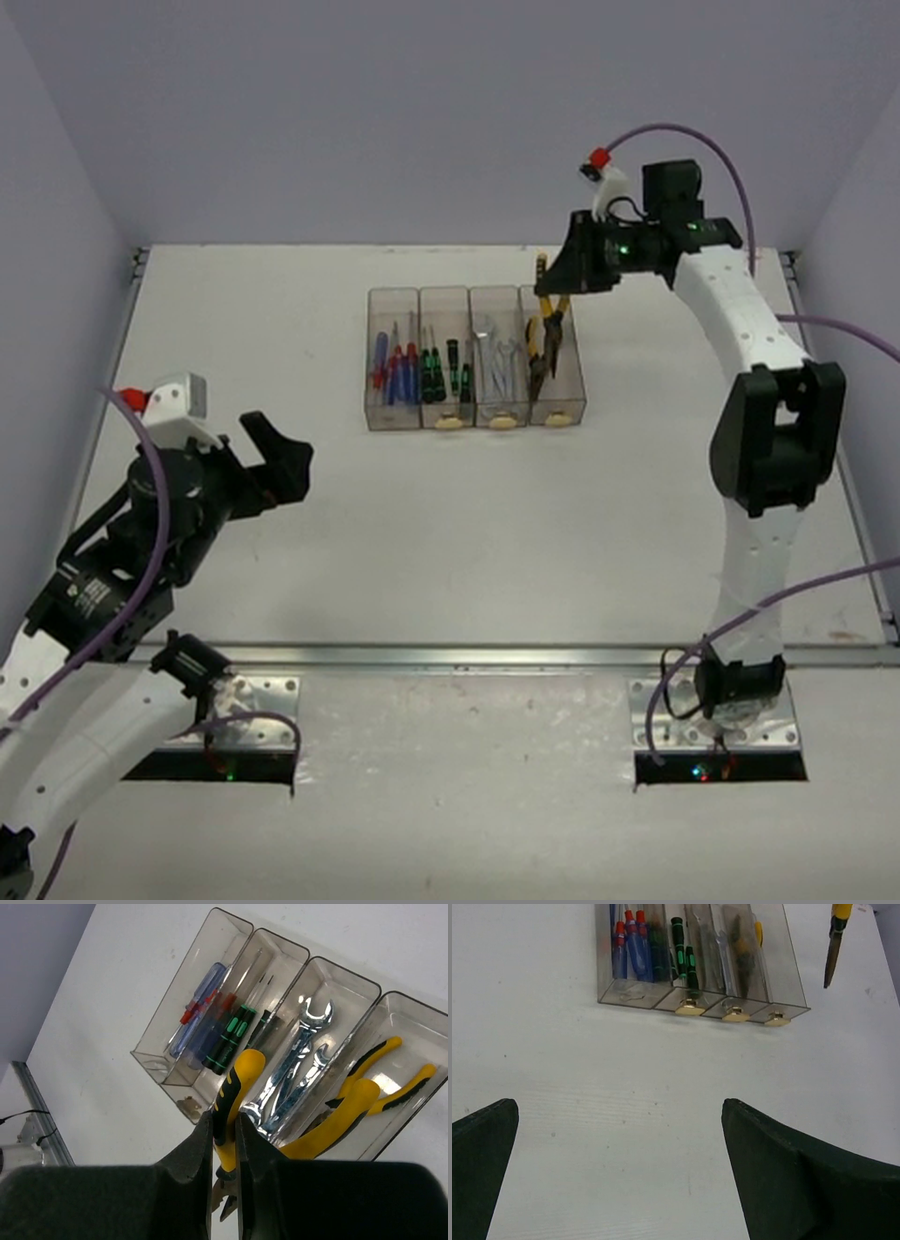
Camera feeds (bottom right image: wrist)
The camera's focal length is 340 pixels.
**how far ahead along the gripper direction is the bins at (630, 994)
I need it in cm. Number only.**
25.7

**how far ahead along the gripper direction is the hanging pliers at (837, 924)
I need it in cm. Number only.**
29.9

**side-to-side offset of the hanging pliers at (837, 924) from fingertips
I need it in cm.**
right 24.8

